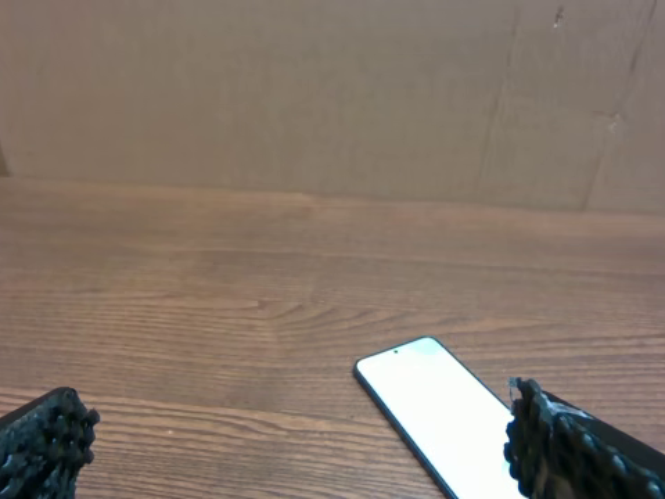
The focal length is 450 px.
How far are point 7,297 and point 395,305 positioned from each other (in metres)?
0.351

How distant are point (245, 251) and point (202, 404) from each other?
0.207m

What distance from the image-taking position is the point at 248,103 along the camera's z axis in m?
0.572

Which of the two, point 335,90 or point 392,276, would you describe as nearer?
point 392,276

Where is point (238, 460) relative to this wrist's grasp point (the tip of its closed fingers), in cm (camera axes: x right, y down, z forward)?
(-4.9, 9.3, 17.2)

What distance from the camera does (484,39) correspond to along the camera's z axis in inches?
20.95

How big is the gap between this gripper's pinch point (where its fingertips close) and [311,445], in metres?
0.206

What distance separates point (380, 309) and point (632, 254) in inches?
12.51

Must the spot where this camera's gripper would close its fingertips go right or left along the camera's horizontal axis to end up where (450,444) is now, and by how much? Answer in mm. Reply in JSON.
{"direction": "right", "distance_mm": 81}

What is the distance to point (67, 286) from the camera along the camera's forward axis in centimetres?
40.6

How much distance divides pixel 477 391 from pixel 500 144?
1.216ft

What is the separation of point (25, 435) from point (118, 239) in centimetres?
45.8

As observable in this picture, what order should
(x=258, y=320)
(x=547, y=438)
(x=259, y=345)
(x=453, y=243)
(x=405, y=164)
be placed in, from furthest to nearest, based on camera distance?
(x=405, y=164) > (x=453, y=243) > (x=258, y=320) > (x=259, y=345) > (x=547, y=438)

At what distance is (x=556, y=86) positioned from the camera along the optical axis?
1.824ft

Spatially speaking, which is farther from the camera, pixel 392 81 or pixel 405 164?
pixel 405 164

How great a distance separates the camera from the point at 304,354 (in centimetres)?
35.0

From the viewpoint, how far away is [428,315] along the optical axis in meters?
0.403

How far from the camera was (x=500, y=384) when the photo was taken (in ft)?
1.107

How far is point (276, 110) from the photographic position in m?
0.575

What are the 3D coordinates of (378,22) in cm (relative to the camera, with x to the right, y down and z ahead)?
(5.3, -26.3, 52.5)

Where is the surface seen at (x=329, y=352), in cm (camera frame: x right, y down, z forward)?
(-0.3, 8.1, 35.4)

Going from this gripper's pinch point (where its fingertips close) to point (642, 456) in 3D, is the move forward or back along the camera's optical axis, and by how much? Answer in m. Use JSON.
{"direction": "back", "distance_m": 0.028}

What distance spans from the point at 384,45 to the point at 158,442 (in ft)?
1.573

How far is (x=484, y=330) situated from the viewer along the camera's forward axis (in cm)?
38.9

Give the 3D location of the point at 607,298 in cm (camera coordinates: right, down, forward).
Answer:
(26.0, 4.7, 44.2)

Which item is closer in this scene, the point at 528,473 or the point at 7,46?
the point at 528,473

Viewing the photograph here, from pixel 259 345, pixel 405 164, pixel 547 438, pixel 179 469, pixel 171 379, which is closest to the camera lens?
pixel 547 438
